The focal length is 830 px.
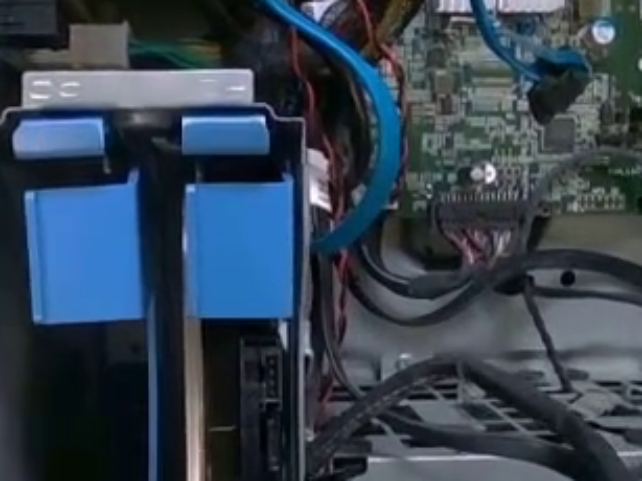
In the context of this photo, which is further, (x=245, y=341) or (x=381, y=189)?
(x=381, y=189)

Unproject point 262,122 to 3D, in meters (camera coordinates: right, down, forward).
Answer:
(-0.011, -0.022, 0.157)

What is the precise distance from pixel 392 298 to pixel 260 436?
15.2 cm

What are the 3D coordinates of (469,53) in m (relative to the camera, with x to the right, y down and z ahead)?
(0.052, -0.066, 0.305)

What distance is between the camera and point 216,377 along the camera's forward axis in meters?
0.17

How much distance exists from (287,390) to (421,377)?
14.6 cm

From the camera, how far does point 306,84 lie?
0.23 meters

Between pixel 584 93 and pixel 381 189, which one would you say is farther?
pixel 584 93

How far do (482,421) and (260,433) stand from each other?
107 millimetres

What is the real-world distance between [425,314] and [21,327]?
15.9 cm

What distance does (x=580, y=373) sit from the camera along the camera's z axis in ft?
1.06

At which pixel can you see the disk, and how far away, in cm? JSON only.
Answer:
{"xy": [220, 413], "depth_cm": 16.8}

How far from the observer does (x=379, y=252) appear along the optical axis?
12.17 inches

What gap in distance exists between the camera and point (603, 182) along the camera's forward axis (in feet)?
1.04

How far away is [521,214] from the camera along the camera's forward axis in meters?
0.31

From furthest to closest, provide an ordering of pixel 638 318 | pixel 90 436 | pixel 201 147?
1. pixel 638 318
2. pixel 90 436
3. pixel 201 147

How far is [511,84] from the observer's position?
0.31 meters

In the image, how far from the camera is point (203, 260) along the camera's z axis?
6.26 inches
